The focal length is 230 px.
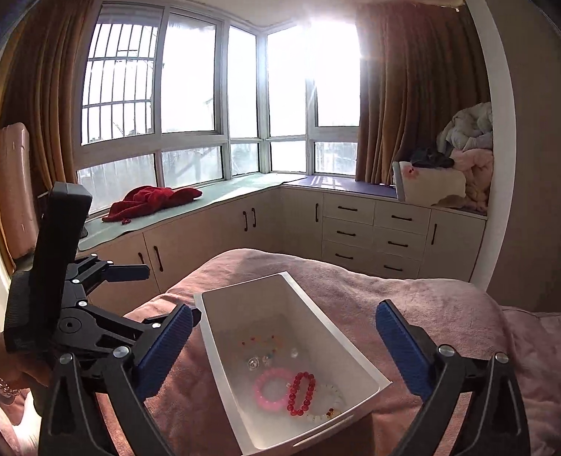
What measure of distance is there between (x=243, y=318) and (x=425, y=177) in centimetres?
117.9

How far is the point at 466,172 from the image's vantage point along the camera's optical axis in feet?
3.094

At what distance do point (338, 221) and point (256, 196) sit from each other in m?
0.561

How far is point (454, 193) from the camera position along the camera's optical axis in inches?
38.36

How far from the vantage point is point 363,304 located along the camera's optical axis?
16.79 inches

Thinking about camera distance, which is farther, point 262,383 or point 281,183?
point 281,183

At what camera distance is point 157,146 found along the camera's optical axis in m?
1.404

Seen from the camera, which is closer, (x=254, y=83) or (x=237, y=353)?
(x=237, y=353)

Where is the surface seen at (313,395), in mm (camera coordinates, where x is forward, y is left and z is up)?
(274, -50, -253)

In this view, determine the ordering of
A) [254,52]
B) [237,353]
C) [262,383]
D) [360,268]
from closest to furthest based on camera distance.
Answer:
[262,383] → [237,353] → [360,268] → [254,52]

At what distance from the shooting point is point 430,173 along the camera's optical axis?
1.040 metres

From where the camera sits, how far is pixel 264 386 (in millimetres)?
295

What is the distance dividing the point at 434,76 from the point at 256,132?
5.989 ft

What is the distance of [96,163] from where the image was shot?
1.047 meters

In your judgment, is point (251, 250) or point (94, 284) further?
point (251, 250)

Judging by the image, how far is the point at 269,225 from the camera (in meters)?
1.654

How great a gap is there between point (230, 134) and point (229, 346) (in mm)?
2014

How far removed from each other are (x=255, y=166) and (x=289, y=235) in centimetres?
102.9

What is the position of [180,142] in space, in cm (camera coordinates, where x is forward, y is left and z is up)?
(155.9, 77.6, 67.0)

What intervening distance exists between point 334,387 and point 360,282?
0.894 ft

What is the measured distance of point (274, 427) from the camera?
22.6cm

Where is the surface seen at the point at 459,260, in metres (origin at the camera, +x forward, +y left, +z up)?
(1.052, -1.080, -0.183)

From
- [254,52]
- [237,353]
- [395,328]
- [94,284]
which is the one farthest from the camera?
[254,52]
